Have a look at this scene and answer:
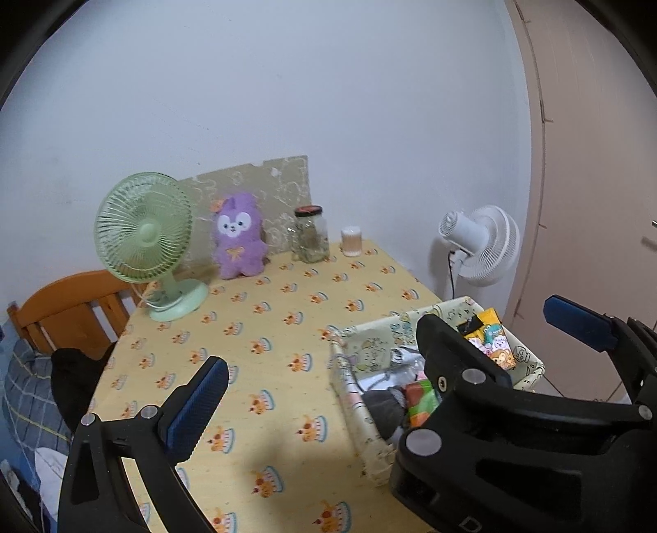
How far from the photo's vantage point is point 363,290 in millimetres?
536

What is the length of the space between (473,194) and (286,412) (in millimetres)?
1003

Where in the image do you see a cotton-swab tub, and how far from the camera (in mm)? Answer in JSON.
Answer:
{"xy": [351, 241], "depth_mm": 673}

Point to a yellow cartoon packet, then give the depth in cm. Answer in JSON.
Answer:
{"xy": [492, 344], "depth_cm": 23.0}

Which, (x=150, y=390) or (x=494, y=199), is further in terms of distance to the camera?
(x=494, y=199)

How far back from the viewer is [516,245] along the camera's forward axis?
24.87 inches

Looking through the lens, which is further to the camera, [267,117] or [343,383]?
[267,117]

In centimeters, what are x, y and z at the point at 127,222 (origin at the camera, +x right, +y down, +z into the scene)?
(-36.9, -11.6, 33.5)

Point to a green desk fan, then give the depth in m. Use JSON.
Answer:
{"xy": [143, 233], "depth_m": 0.358}

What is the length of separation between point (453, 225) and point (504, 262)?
19.9 centimetres

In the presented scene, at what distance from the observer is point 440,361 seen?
0.078 m

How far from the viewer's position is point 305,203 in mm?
712

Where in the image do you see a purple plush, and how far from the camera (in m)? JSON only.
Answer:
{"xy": [237, 237], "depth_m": 0.597}

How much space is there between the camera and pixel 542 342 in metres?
0.973

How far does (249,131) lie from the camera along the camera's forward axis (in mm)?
567

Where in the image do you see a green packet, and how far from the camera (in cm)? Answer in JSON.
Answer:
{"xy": [421, 399], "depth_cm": 22.0}

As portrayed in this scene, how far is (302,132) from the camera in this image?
61.0cm

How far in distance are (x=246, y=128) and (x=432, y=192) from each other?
2.119 feet

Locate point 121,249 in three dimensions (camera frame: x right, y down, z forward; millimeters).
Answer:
(-385, -70, 342)

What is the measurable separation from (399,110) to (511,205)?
73.5 centimetres

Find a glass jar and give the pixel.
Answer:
(309, 235)

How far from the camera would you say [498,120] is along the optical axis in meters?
0.723

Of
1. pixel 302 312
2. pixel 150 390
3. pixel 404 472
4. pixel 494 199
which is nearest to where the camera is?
pixel 404 472
